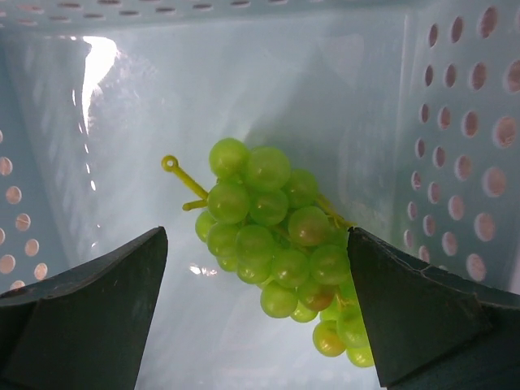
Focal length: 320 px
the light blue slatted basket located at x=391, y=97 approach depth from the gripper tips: 4.7 cm
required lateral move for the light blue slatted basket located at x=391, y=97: right
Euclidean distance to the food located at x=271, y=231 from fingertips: 1.3 cm
